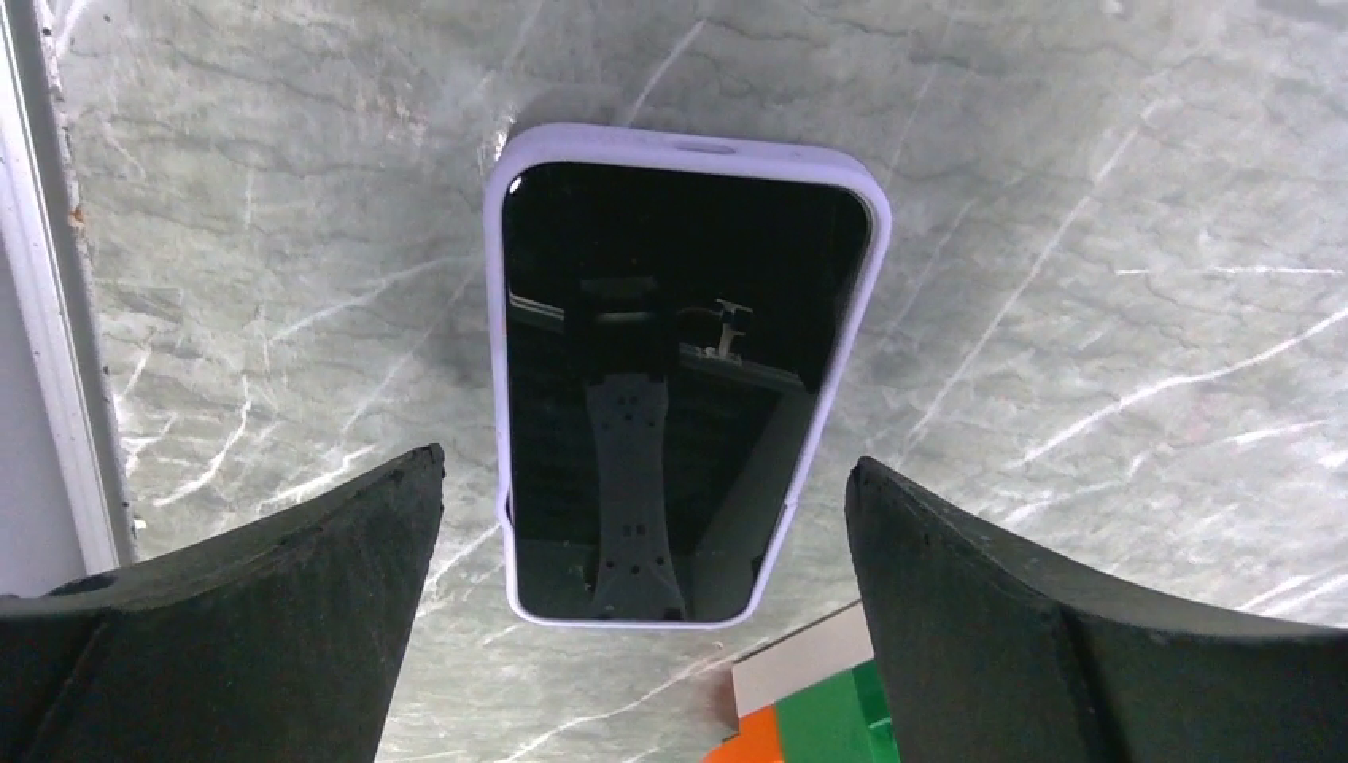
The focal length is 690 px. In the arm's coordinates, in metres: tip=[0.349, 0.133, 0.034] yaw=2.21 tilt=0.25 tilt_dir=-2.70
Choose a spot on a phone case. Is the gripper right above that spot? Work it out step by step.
Phone case: at (625, 580)
Going straight down, the gripper lands at: (643, 423)
Error right in the image ~ -0.007 m
Error up in the image ~ -0.062 m
Image right, in the arm's axes = (cos(yaw), sin(yaw)) = (cos(2.21), sin(2.21)) = (-0.597, 0.803)
Image up, in the arm's axes = (-sin(yaw), cos(yaw)) = (-0.803, -0.597)
Move = error right * image right + error up * image up = -0.007 * (-0.597, 0.803) + (-0.062) * (-0.803, -0.597) = (0.054, 0.031) m
Target = tip + move = (0.349, 0.133) + (0.054, 0.031) = (0.403, 0.164) m
Distance to move = sqrt(0.054**2 + 0.031**2) = 0.062 m
Lined up (within 0.02 m)? 0.062 >= 0.02, so no
